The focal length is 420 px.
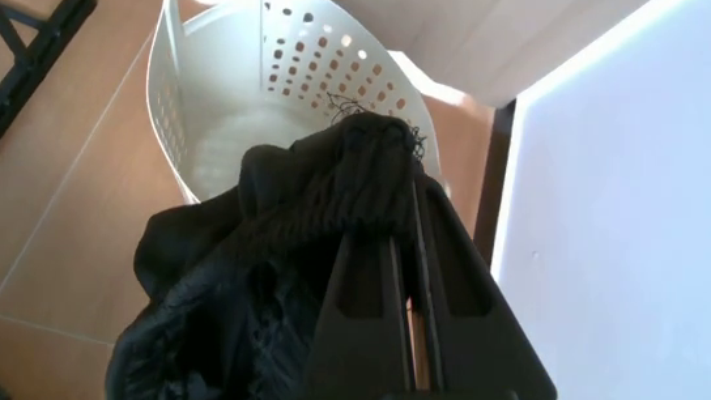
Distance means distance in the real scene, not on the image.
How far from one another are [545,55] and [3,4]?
3.685 ft

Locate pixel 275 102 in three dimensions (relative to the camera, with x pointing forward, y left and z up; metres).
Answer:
(0.920, 0.172, 0.209)

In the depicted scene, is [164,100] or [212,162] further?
[212,162]

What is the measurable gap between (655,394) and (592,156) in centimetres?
41.3

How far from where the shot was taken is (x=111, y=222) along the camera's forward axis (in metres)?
0.784

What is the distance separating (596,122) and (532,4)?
28.1 cm

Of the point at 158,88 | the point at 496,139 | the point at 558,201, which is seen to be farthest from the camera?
the point at 496,139

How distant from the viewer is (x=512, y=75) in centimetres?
104.8

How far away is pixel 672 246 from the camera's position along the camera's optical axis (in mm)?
557

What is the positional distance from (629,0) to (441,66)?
0.425 m

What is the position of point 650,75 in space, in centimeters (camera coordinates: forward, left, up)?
(70.7, -50.5, 21.4)

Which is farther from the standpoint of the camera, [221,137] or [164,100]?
[221,137]

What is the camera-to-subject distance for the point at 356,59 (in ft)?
2.504

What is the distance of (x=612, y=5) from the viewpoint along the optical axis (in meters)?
0.811

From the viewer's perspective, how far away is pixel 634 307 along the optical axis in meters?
0.571

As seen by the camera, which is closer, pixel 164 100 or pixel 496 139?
pixel 164 100

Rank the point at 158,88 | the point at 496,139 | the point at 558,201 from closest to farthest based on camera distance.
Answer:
the point at 158,88
the point at 558,201
the point at 496,139

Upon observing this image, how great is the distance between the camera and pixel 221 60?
767 mm

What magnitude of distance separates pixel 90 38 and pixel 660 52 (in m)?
1.073

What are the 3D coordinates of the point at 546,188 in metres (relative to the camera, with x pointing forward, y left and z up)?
(0.844, -0.388, 0.022)

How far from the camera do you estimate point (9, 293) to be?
0.698m

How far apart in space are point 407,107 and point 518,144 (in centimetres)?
41.3

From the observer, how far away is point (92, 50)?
2.827 feet
